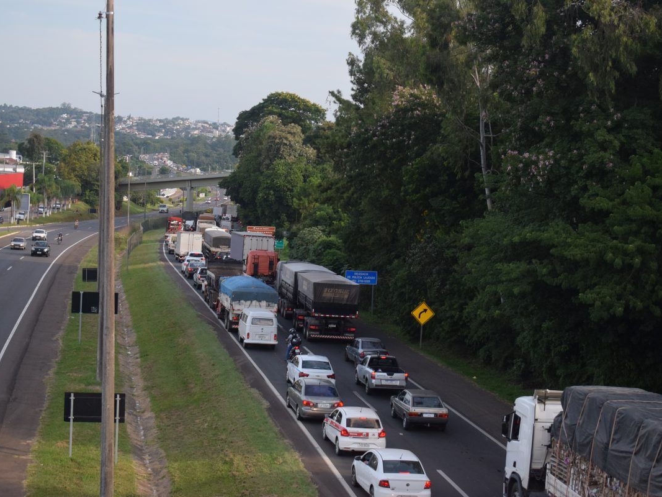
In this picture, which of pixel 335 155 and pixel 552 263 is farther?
pixel 335 155

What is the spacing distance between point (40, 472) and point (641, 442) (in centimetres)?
1455

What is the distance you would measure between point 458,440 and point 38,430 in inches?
518

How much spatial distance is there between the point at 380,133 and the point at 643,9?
20482 mm

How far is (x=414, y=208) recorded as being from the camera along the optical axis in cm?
4525

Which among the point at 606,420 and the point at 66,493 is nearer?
the point at 606,420

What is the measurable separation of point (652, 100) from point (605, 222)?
17.6ft

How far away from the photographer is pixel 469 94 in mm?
34381

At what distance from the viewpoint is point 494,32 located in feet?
92.7

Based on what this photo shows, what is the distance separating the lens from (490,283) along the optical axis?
27848 millimetres

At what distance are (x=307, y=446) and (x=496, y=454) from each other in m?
5.74

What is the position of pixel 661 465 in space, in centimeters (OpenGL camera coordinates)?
(520, -340, -1221)

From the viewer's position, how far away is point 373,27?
5314cm

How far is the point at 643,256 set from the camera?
2127 cm

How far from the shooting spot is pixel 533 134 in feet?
90.7

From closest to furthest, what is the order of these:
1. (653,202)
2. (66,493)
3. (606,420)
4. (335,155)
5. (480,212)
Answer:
(606,420)
(66,493)
(653,202)
(480,212)
(335,155)

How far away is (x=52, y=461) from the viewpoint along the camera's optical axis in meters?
20.7

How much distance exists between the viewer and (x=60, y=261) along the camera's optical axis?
241ft

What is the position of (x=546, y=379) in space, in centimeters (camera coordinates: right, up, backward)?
(836, -510, -3013)

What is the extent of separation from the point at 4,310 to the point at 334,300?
20.3m

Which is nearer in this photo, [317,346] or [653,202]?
[653,202]

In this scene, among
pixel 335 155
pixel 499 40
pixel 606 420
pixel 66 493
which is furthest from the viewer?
pixel 335 155

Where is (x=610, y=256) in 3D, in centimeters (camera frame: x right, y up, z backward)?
(749, -22, -2083)
